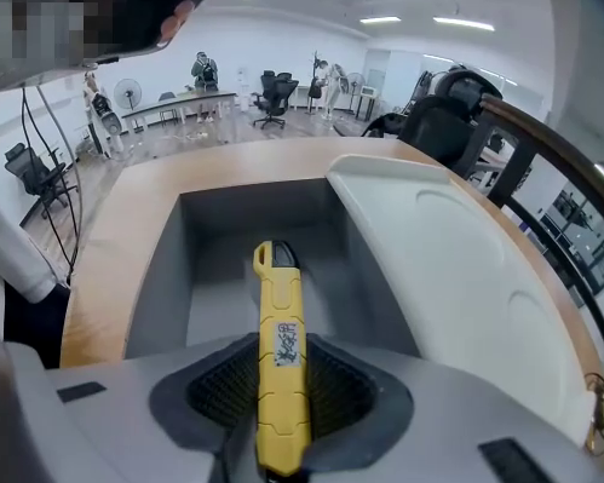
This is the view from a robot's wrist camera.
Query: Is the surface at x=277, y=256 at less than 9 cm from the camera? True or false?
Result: false
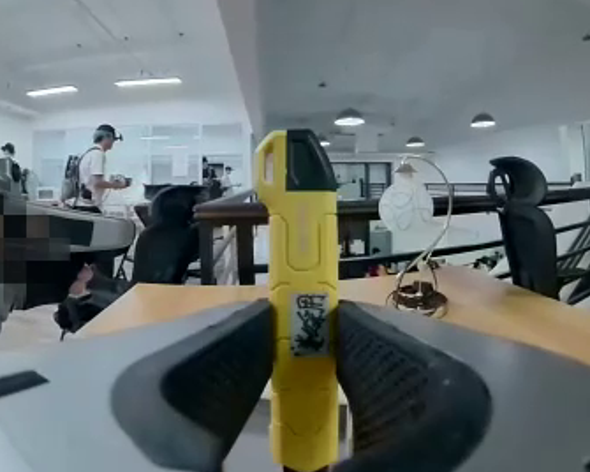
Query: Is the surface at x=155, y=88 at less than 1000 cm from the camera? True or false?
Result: true
